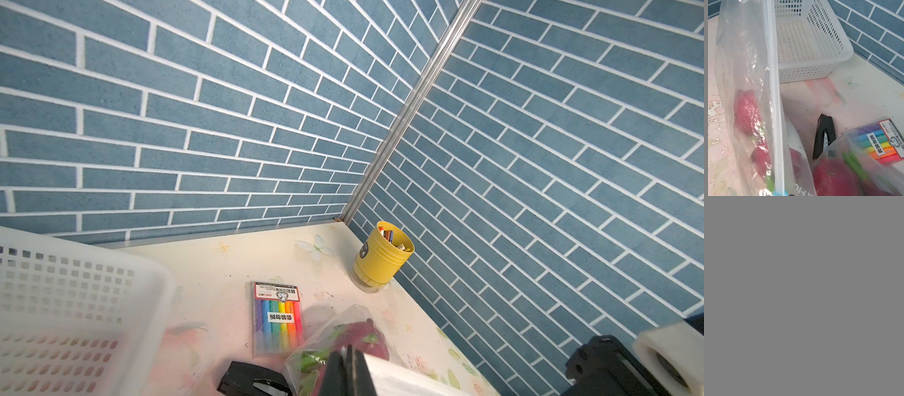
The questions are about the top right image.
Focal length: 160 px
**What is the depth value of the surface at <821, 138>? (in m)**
0.389 m

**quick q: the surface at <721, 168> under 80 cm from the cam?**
Yes

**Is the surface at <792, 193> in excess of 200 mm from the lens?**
No

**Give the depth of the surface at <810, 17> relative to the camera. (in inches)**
24.7 in

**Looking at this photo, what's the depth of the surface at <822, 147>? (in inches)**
14.8 in

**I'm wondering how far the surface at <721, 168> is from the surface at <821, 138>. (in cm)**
23.4 cm

